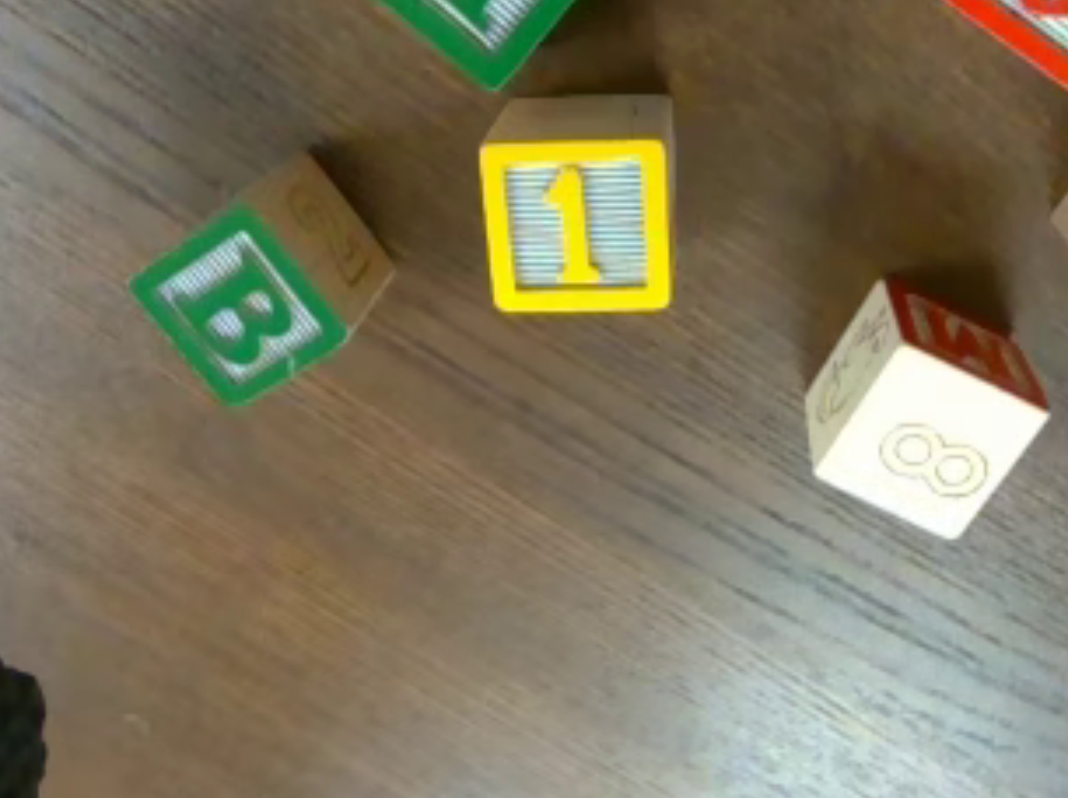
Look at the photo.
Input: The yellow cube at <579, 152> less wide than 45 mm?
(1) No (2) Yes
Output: (2) Yes
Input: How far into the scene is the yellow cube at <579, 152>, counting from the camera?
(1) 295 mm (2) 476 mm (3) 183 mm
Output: (3) 183 mm
